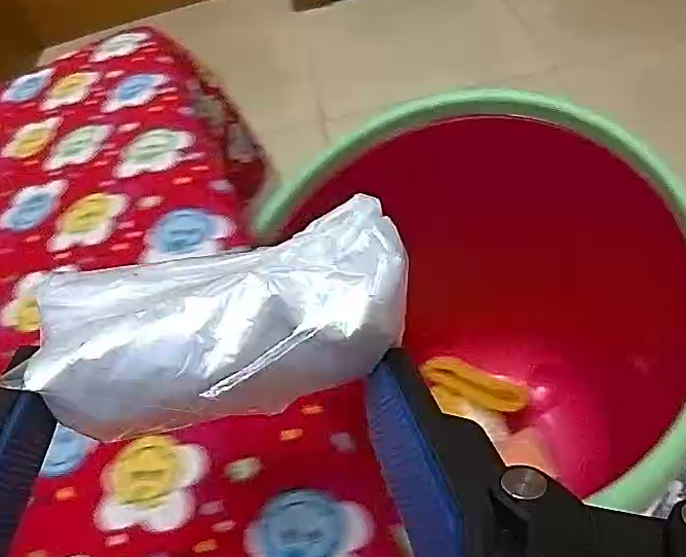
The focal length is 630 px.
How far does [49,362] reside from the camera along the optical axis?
10.0 centimetres

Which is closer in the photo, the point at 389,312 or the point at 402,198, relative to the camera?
the point at 389,312

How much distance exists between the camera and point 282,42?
1438 mm

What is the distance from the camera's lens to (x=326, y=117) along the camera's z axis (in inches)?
48.55

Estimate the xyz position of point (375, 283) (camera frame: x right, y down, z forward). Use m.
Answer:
(0.006, 0.001, 0.111)

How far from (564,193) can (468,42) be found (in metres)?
1.077

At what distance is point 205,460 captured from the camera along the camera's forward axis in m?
0.204

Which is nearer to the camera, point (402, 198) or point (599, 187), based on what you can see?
point (599, 187)

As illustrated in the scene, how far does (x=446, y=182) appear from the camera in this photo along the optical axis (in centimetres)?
37.0

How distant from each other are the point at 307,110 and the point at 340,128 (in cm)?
10.0

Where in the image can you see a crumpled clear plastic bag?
[233, 325]

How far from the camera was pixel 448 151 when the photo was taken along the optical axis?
35.5 centimetres

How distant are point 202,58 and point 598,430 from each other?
132.9 cm

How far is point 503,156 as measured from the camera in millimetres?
350

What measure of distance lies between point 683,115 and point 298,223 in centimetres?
102.2

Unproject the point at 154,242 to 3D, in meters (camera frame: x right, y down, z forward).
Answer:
(-0.083, -0.016, 0.273)

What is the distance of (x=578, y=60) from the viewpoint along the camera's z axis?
3.977ft

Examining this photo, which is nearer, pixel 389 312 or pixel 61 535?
pixel 389 312
